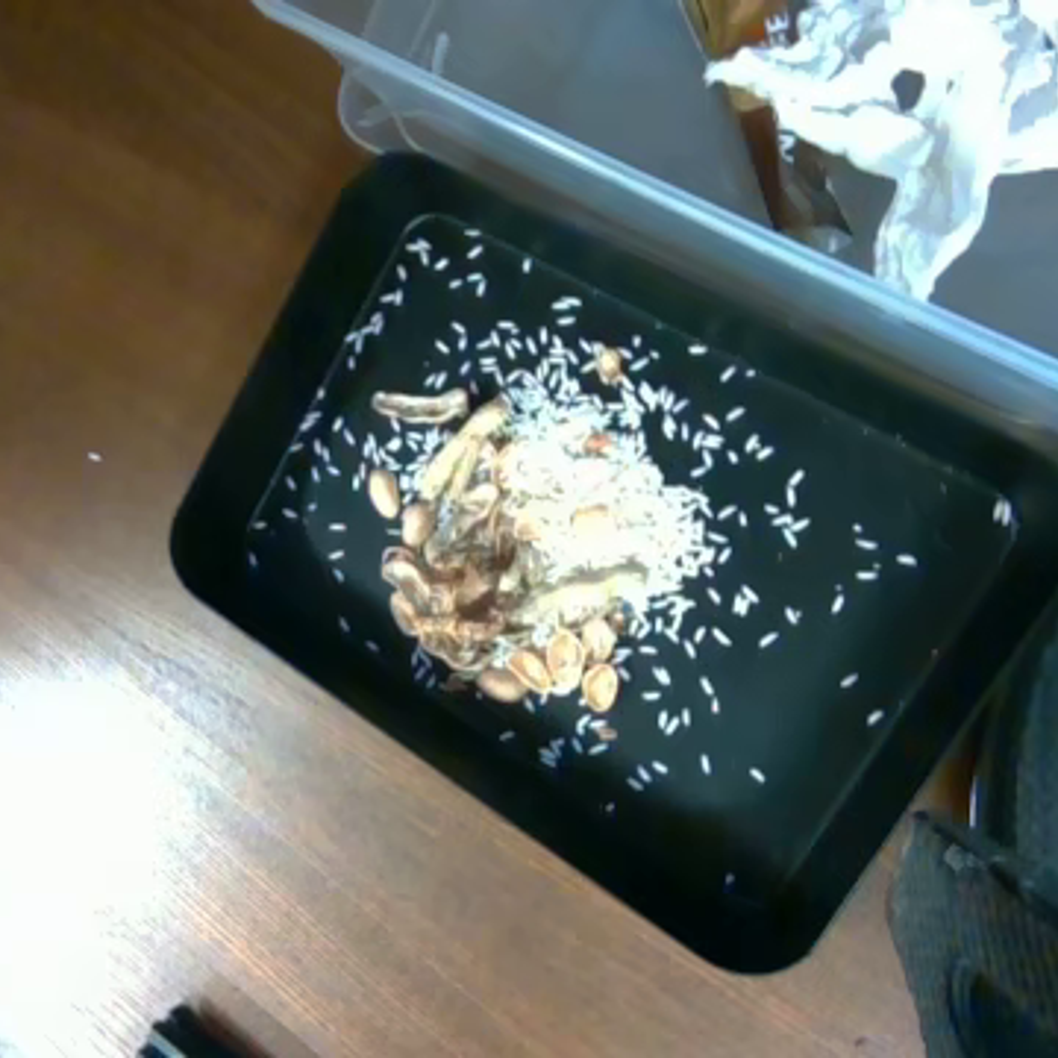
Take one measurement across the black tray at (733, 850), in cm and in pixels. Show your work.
True size ≈ 28.0 cm
Edges: (259, 362), (943, 747)
Size in the image = sqrt((943 - 259)^2 + (747 - 362)^2) = 785 px
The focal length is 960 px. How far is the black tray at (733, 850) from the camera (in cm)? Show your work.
Distance from the camera = focal length * true size / size in the image = 960 * 28.0 / 785 = 34.2 cm
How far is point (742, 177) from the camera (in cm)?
34.7
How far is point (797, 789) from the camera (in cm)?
33.3
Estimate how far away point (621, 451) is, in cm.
35.5
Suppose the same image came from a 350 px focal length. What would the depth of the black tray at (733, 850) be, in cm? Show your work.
Distance from the camera = focal length * true size / size in the image = 350 * 28.0 / 785 = 12.5 cm
